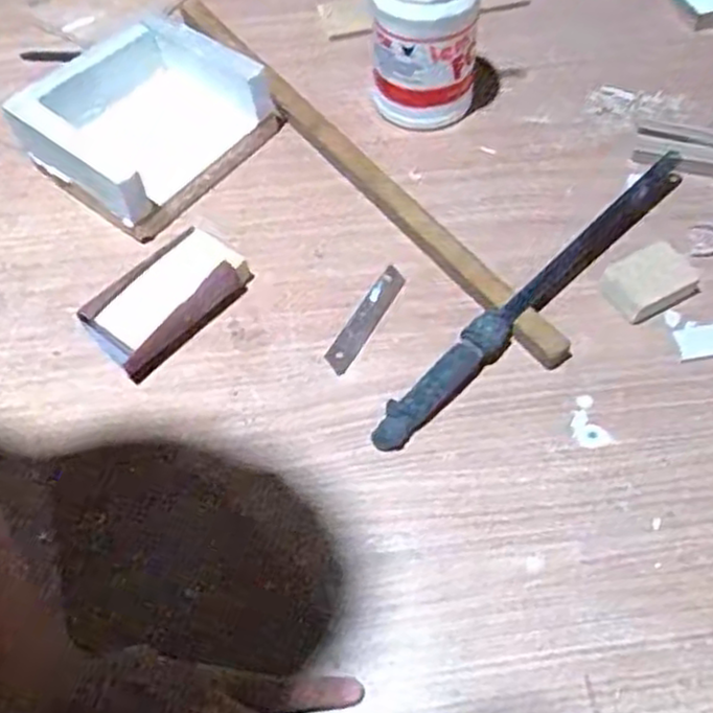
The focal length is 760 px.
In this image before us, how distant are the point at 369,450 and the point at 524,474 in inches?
3.63

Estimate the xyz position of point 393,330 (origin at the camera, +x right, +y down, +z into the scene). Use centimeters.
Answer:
(2.5, -1.7, 50.7)

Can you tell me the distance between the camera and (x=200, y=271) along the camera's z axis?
1.666ft

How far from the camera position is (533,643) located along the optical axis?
0.40m

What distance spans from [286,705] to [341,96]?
1.505 feet

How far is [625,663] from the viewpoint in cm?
38.8

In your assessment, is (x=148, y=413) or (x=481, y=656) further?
(x=148, y=413)

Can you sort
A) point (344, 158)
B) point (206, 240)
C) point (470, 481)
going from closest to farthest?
point (470, 481)
point (206, 240)
point (344, 158)

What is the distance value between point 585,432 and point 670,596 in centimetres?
10.2

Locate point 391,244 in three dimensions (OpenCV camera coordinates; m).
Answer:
(0.025, -0.081, 0.547)

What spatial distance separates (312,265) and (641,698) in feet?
1.09

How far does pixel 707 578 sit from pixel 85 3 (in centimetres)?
68.0

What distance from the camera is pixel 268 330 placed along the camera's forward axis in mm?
513

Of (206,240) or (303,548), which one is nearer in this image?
(303,548)

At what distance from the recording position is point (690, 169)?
56.4 cm

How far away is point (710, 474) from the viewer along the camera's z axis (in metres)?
0.44

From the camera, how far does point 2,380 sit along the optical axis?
494 mm

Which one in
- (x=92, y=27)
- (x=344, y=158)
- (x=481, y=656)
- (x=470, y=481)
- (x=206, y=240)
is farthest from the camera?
(x=92, y=27)

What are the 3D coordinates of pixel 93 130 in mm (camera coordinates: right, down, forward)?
(-229, -197, 666)

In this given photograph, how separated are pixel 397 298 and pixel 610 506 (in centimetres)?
19.2

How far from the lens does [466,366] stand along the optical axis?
47.4cm

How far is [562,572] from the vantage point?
0.41 m

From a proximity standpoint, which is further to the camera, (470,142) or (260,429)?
(470,142)
